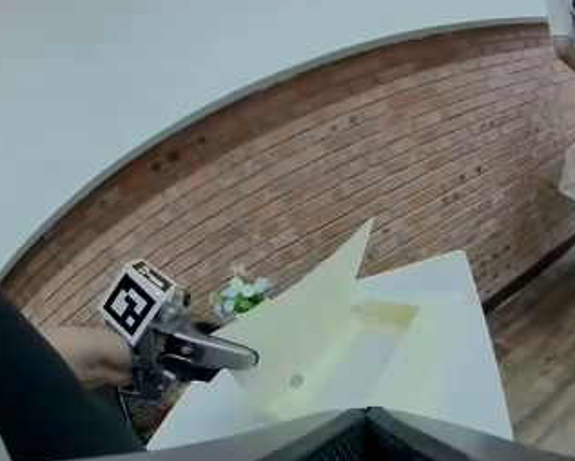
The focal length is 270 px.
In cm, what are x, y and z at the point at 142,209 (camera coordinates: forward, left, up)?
(103.5, 54.1, 8.6)

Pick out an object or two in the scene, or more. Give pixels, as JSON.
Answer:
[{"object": "lid", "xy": [312, 313]}]

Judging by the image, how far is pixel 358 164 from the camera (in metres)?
1.06

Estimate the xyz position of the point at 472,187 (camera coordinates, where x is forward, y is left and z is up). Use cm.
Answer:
(109.7, -84.6, 23.1)

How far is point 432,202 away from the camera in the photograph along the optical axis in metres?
1.10

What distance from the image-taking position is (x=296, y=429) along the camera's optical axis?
0.08 meters

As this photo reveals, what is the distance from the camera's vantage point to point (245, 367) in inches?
12.51

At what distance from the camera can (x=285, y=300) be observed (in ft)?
1.19

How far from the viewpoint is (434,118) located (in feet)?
3.43

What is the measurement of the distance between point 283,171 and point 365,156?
1.061ft

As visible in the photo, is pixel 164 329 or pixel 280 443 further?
pixel 164 329

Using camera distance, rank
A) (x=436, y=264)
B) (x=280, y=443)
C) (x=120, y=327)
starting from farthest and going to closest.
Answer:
(x=436, y=264)
(x=120, y=327)
(x=280, y=443)

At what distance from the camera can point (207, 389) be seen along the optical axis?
2.220 ft

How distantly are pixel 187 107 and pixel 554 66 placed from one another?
1.89 m

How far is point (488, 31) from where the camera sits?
99.1cm

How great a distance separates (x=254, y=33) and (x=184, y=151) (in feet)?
1.51

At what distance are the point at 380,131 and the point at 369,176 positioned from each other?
0.624ft

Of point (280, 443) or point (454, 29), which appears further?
point (454, 29)
